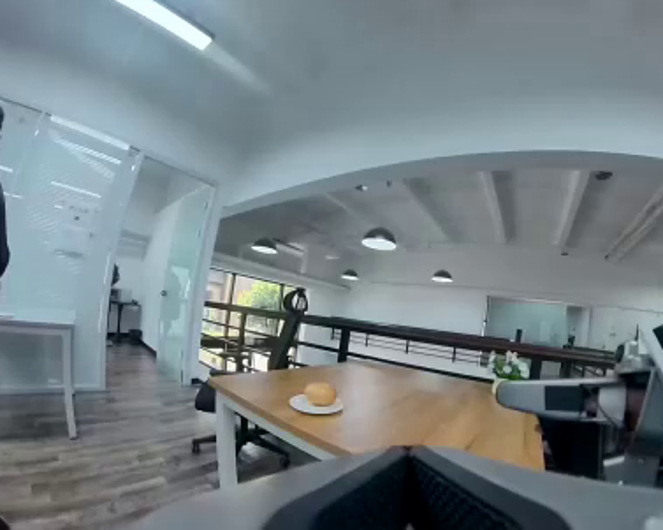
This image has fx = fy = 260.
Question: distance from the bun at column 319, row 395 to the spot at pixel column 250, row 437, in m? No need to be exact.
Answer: 1.2 m

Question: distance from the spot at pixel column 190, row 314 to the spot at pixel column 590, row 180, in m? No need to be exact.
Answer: 5.8 m

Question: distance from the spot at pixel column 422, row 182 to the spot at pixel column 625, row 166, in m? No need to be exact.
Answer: 3.5 m

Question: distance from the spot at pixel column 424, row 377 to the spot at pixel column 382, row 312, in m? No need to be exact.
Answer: 5.8 m

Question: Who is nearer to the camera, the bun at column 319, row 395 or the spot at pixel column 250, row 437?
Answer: the bun at column 319, row 395

